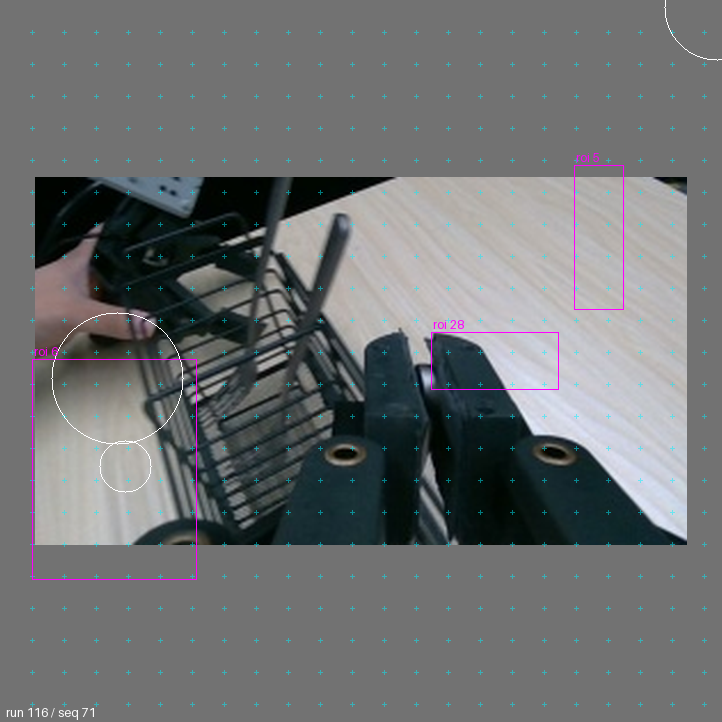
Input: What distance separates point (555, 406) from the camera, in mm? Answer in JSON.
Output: {"result_mm": 329}
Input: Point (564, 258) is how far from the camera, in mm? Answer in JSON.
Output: {"result_mm": 422}
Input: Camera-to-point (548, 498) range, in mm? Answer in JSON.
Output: {"result_mm": 60}
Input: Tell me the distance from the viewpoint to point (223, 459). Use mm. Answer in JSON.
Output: {"result_mm": 330}
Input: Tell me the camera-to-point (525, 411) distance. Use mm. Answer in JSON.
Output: {"result_mm": 329}
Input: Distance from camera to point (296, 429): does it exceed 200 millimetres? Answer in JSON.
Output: {"result": true}
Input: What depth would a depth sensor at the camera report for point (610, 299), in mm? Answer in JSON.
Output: {"result_mm": 385}
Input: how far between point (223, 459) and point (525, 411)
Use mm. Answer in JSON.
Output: {"result_mm": 201}
